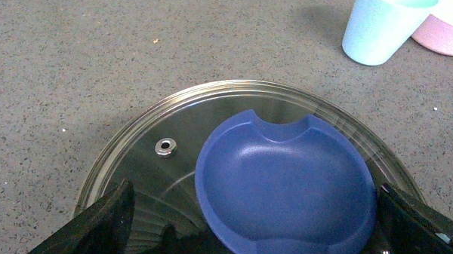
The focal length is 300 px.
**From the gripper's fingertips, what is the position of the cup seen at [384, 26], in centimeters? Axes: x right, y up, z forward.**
(15.2, 12.5, 20.0)

